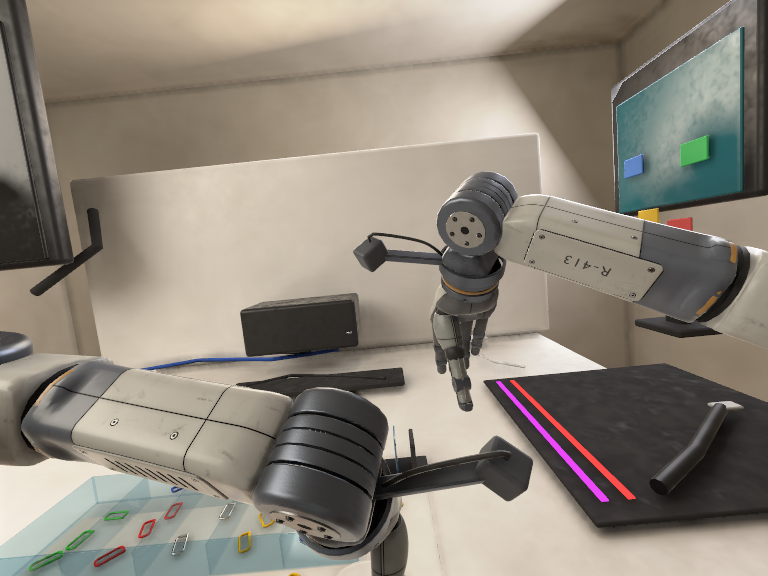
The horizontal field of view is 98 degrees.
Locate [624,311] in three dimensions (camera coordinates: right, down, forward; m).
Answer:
(1.690, 0.165, 2.371)

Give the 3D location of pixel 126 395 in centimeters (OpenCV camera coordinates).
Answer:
(-15.0, 6.3, 19.7)

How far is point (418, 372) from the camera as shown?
1.18 meters

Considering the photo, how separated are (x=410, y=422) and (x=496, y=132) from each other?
2087 mm

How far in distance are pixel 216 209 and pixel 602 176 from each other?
238.7cm

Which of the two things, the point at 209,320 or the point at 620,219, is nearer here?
the point at 620,219

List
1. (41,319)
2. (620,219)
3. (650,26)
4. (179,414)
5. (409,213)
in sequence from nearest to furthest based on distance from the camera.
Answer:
(179,414)
(620,219)
(409,213)
(650,26)
(41,319)

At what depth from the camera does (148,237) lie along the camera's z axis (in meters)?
1.48

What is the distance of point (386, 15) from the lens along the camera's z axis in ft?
5.70

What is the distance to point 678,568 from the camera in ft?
1.37

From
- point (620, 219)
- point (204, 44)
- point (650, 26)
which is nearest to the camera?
point (620, 219)

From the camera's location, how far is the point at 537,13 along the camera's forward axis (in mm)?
1836

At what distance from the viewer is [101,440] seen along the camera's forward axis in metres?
0.18

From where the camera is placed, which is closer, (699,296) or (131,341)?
(699,296)

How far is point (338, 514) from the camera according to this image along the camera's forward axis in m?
0.14

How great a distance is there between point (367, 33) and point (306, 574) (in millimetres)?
2277

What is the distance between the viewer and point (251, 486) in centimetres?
16.1

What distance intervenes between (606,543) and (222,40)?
2.44 meters

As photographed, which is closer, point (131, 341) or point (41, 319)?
point (131, 341)

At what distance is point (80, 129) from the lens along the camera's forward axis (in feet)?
7.40

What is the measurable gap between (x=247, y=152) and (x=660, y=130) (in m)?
2.22

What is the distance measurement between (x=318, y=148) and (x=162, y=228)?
1166 millimetres

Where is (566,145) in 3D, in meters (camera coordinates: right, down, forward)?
(1.223, -0.955, 2.262)
